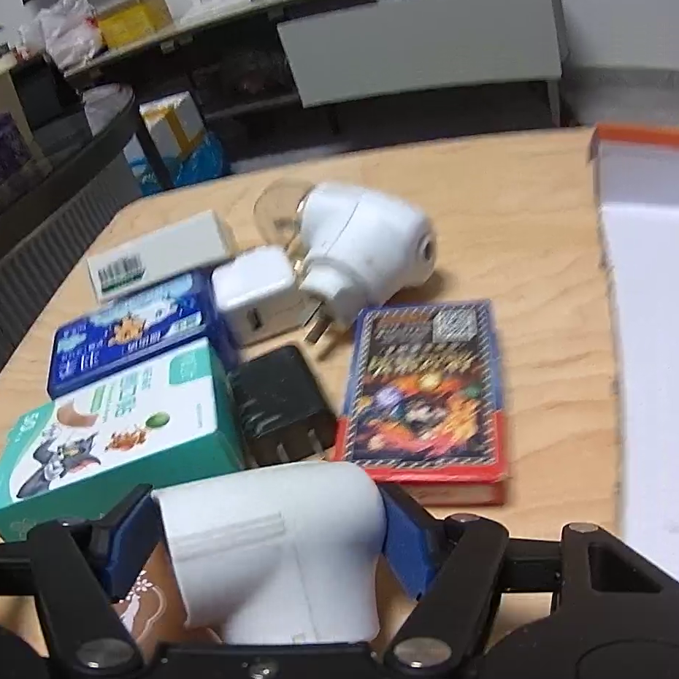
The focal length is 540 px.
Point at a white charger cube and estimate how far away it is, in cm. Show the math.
Location: (261, 302)
Opposite edges: (224, 315), (296, 276)
Span in the image = √((296 − 224)² + (315 − 276)²) = 82 px
Real span ≈ 3.9 cm
Depth = focal length × real span / span in the image = 540 × 3.9 / 82 = 25.7 cm
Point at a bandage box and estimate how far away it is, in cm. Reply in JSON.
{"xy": [156, 424], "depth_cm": 19.0}
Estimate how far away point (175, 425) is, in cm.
18.6
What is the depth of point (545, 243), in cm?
25.4
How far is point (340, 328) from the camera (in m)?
0.24
